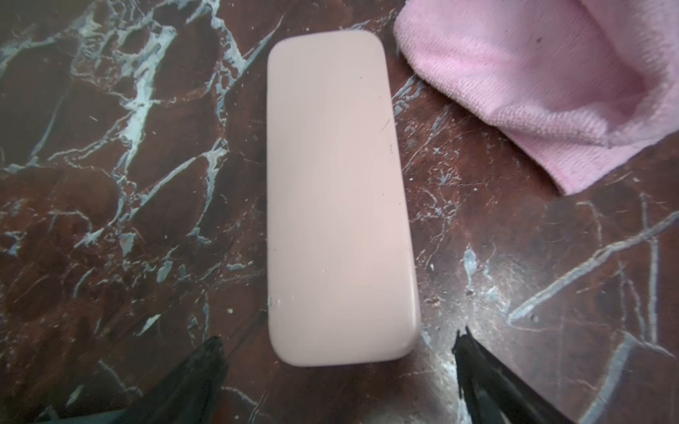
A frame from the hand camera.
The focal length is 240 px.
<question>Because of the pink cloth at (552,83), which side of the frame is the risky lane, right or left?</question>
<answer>right</answer>
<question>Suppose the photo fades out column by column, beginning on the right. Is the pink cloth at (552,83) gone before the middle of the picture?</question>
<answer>yes</answer>
